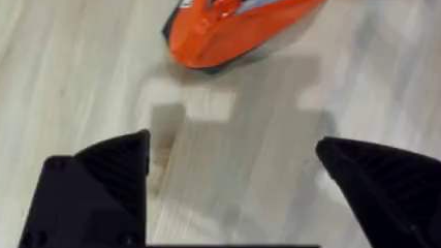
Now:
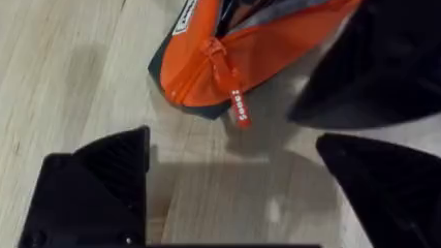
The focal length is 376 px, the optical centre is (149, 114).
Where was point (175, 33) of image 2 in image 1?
[182, 6]
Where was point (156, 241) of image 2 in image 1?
[165, 164]
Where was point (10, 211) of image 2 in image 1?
[60, 138]
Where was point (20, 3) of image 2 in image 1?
out of view
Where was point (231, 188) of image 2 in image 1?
[223, 128]
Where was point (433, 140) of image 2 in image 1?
[392, 96]
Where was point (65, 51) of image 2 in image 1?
[96, 13]
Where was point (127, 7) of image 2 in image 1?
out of view
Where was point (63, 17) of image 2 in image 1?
out of view
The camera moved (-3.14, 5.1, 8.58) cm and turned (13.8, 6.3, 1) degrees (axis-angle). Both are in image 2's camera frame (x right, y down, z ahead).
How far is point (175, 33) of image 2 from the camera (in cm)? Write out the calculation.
In image 1: (182, 6)
Lens distortion: small
With the camera's turn undone = (182, 6) rotated by (-13.8, -6.3, -1) degrees = (139, 99)
Shift in y = 99 - 33 = 66 px
Pixels from centre = 99 - 114 = -15 px
Depth = (focal length * move down - pixels from centre * move ahead) / shift = (376 * 5.1 - (-15) * 8.58) / 66 = (1917.6 - (-128.7)) / 66 = 2046.3 / 66 = 31.0 cm
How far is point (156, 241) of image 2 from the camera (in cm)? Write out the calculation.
In image 1: (165, 164)
Lens distortion: small
With the camera's turn undone = (165, 164) rotated by (-13.8, -6.3, -1) degrees = (125, 261)
Shift in x = 125 - 156 = -31 px
Pixels from centre = 125 - 149 = -24 px
Depth = (focal length * move right - pixels from centre * move ahead) / shift = (376 * (-3.14) - (-24) * 8.58) / (-31) = (-1180.64 - (-205.92)) / (-31) = -974.72 / (-31) = 31.4 cm
